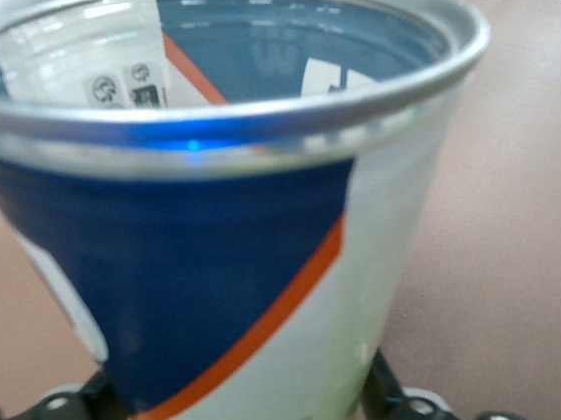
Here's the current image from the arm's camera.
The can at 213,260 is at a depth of 9.8 centimetres.
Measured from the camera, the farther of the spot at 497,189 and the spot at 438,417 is the spot at 497,189.
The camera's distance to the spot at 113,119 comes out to 11.1 centimetres.
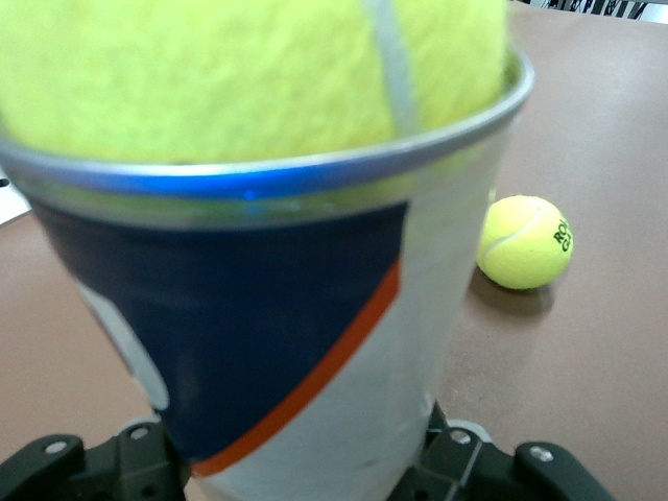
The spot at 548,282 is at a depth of 29.1 centimetres.
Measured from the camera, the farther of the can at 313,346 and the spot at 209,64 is the can at 313,346.
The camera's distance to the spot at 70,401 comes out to 24.4 centimetres.
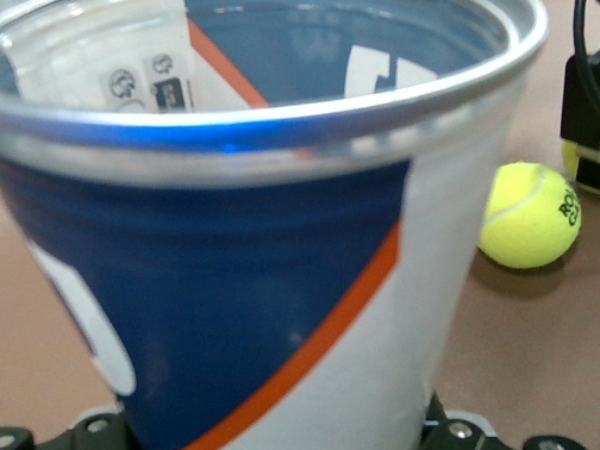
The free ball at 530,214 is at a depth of 26.9 centimetres.
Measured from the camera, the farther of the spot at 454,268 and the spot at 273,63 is the spot at 273,63.
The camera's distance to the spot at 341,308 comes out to 6.8 centimetres.
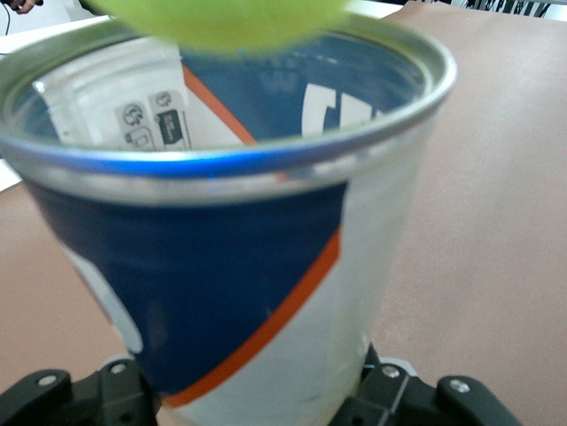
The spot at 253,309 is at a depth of 6.8 centimetres.
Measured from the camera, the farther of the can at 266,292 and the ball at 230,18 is the ball.
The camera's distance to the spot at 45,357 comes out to 23.5 centimetres.
